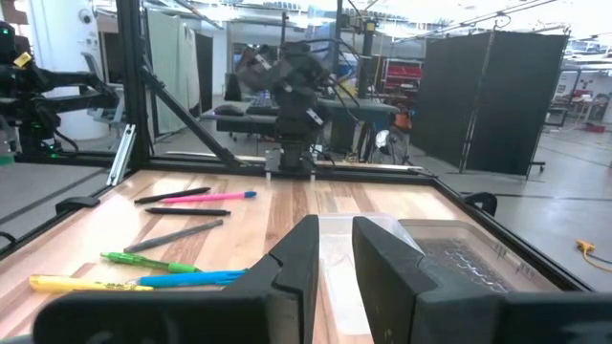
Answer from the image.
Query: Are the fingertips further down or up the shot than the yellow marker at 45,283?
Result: up
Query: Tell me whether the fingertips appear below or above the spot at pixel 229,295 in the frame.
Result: above
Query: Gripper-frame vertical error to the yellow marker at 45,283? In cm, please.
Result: down 17.7 cm
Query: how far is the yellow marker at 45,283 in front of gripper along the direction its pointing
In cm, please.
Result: 17.9 cm
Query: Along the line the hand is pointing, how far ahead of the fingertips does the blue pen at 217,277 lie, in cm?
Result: 20.8 cm
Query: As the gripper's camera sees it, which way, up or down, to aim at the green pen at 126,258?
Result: down
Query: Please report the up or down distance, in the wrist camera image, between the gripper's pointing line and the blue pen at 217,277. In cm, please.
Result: down 19.1 cm
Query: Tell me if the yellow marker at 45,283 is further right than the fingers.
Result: no
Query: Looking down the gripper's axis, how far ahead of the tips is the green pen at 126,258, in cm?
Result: 23.6 cm
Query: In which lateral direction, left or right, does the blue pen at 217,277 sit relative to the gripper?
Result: left
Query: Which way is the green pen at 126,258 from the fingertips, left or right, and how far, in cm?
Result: left 24.0 cm
